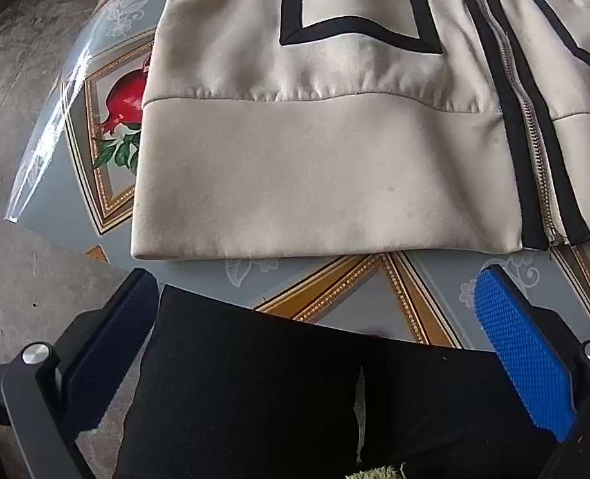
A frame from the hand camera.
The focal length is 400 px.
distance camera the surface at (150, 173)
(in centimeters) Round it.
Roughly 21 cm.
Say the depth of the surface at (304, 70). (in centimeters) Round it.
About 23 cm.
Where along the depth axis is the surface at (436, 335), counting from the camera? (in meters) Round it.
The depth is 0.20 m.
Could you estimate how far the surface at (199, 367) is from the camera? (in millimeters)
Its depth is about 253 mm.
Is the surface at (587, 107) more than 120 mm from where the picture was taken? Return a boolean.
True
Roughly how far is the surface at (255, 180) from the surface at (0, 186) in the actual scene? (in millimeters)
Somewhere around 869 mm.
